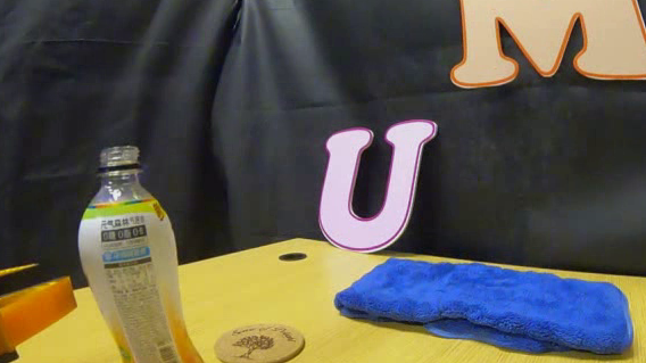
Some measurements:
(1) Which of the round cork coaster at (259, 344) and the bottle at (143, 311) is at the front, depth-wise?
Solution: the bottle
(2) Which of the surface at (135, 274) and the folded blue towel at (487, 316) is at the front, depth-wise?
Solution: the surface at (135, 274)
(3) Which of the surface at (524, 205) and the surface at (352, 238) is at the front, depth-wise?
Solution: the surface at (524, 205)
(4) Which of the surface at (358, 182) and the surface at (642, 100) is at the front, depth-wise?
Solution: the surface at (642, 100)
